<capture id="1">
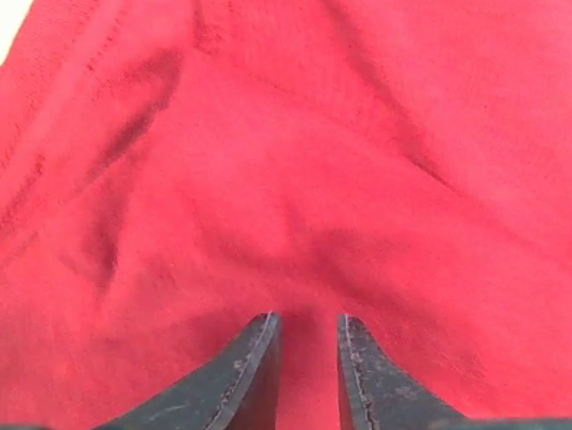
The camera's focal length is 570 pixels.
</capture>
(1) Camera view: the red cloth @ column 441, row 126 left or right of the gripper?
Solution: I'm going with right.
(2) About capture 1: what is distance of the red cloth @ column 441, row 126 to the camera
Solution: Approximately 16.5 cm.
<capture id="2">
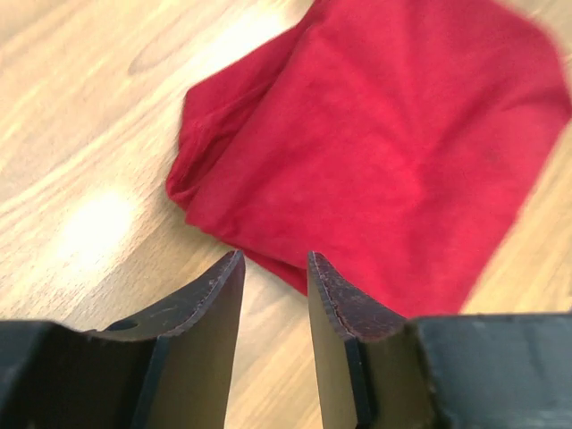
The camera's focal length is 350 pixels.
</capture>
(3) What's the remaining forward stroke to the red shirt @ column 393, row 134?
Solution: 10.3 cm from the fingertips.
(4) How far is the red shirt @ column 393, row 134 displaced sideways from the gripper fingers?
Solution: 7.4 cm to the right or so.
